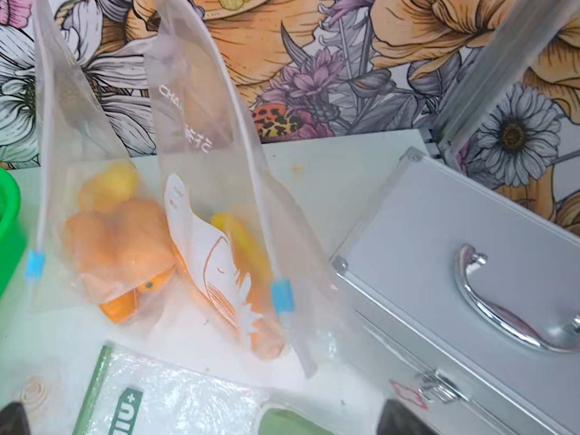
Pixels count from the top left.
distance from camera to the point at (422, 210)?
35.3 cm

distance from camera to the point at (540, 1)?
48.0 cm

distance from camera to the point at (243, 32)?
42.2 cm

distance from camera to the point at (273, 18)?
42.0 cm

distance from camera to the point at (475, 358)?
30.2 cm

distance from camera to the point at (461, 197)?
36.8 cm

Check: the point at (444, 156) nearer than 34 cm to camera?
no

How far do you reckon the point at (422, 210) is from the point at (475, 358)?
11.5 cm

